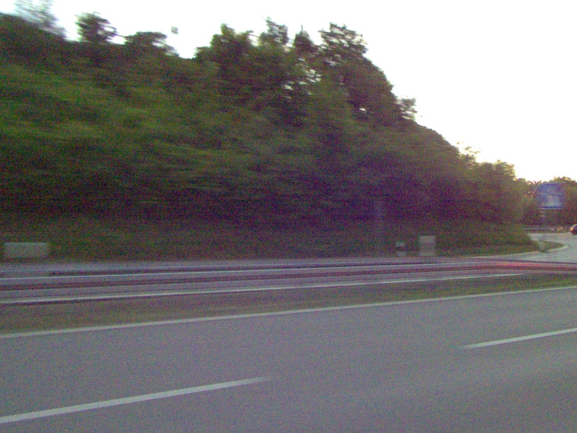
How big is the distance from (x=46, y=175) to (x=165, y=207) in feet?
15.9

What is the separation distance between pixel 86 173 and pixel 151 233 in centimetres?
369

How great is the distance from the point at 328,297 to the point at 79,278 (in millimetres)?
5296

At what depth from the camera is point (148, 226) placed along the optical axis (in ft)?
69.7

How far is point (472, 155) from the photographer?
3838 cm

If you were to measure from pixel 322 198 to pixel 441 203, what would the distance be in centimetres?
919

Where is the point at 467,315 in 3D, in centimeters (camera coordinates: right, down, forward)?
(346, 184, 823)

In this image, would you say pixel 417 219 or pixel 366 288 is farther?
pixel 417 219

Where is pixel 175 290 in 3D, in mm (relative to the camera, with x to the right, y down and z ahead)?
(-2088, 1345, 8747)

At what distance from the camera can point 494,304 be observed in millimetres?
9416

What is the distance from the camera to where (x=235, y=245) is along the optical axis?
73.5 ft

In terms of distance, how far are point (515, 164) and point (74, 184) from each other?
3660cm

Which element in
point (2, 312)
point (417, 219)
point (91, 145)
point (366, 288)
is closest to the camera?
point (2, 312)

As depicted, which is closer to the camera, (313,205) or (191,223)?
(191,223)

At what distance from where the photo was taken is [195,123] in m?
28.1

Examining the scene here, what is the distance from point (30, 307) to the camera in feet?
29.8

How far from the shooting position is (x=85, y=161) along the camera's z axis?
21.2 meters

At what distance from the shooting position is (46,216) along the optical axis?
20.8 meters

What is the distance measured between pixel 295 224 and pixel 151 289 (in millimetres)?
15980

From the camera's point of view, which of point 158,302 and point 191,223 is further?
point 191,223

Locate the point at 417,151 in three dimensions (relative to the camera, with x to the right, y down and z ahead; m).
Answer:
(9.04, -4.36, 30.52)

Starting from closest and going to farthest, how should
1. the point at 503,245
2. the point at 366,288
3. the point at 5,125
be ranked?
the point at 366,288
the point at 5,125
the point at 503,245

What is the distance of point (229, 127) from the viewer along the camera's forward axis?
90.6ft
